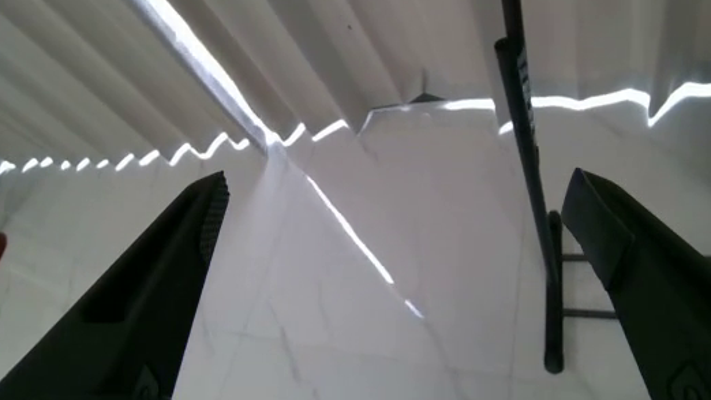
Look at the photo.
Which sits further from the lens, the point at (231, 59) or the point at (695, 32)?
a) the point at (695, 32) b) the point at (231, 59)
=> b)
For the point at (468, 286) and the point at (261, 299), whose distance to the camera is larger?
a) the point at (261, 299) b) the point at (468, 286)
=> a)
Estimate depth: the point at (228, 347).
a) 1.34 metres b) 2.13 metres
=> a)
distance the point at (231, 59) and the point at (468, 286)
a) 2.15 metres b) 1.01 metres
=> b)
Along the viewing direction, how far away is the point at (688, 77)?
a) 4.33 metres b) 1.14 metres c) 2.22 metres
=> b)
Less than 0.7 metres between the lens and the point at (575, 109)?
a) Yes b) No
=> b)
